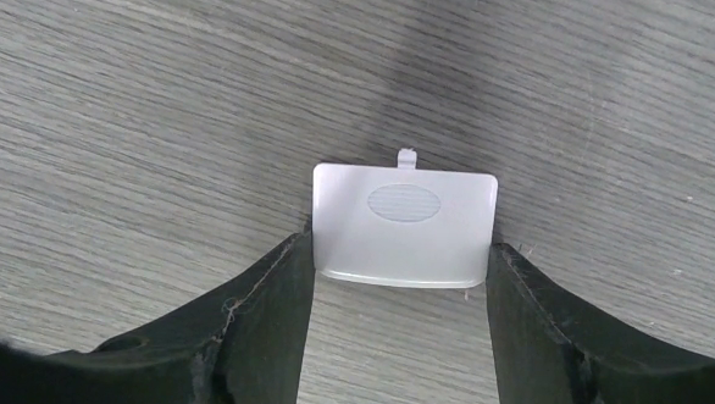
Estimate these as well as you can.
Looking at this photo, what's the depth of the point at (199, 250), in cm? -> around 16.1 centimetres
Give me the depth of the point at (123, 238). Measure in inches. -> around 6.4 inches
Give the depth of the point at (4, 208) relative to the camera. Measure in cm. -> around 16.3 centimetres
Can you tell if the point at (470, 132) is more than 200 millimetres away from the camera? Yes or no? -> no
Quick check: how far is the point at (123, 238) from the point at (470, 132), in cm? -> around 10.6 centimetres
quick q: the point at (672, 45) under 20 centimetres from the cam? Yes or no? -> yes
